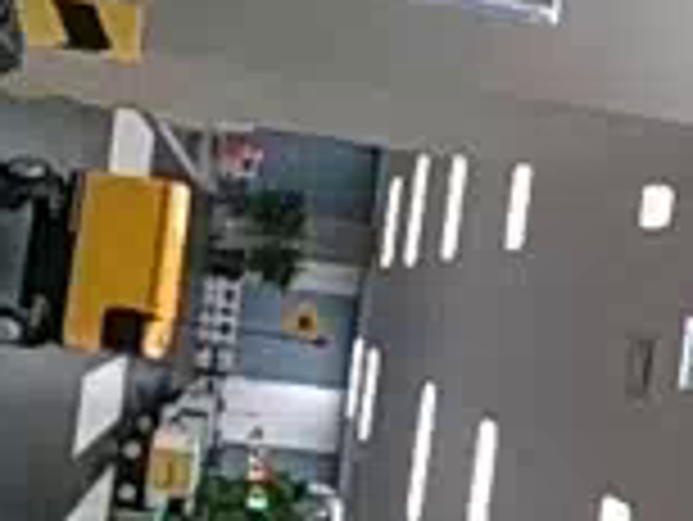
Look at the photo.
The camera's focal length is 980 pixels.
- lens-to-spot at pixel (115, 215) distance: 404 cm
- camera-to-spot at pixel (110, 382) distance: 764 cm
- the spot at pixel (142, 61) depth: 212 cm
- the spot at pixel (65, 369) distance to camera: 594 cm
- spatial distance the spot at pixel (115, 215) to the spot at pixel (142, 61): 200 cm
- the spot at pixel (174, 414) range from camera: 974 cm
- camera range to the spot at pixel (124, 487): 876 cm
